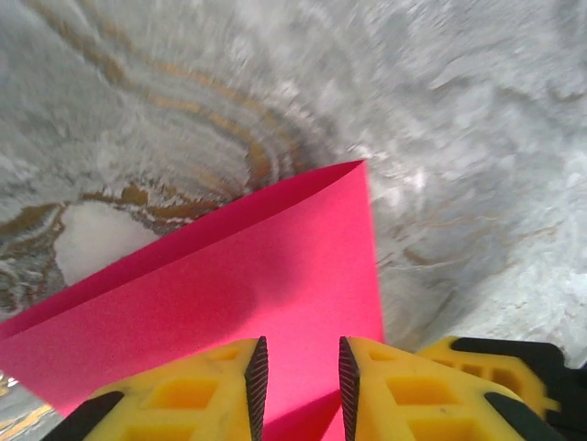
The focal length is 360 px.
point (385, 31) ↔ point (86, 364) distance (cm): 11.9
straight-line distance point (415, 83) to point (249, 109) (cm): 6.0
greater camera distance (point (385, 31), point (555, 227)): point (555, 227)
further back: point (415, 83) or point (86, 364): point (415, 83)
